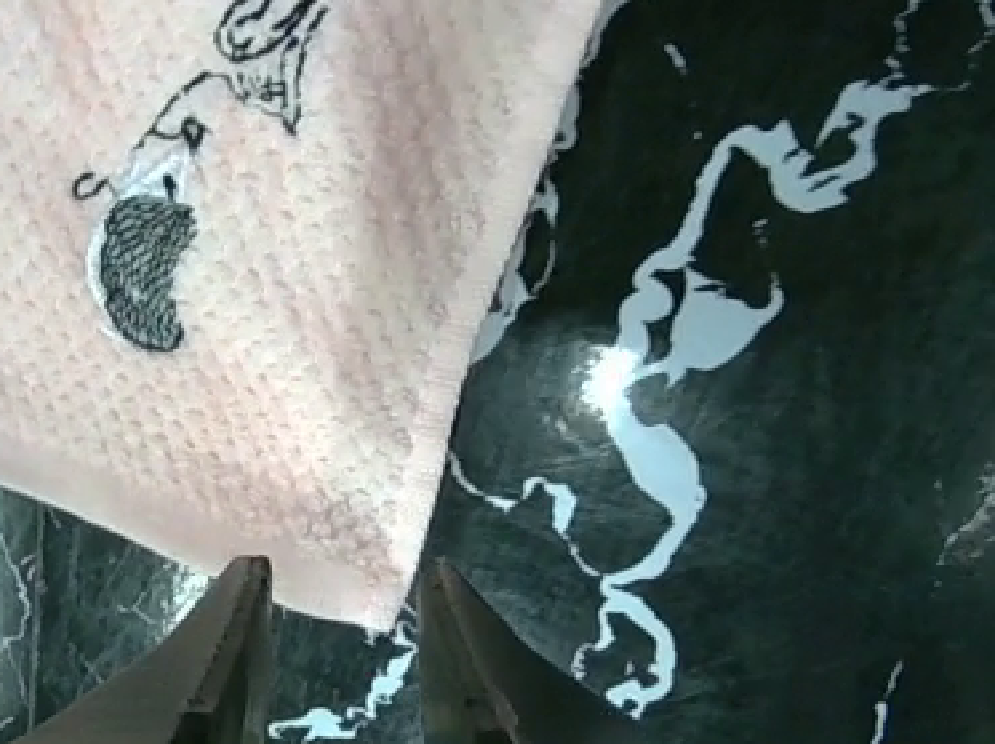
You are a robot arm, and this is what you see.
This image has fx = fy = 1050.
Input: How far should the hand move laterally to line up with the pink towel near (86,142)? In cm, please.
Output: Left by 4.5 cm
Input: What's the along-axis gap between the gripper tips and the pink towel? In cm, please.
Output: Roughly 7.7 cm
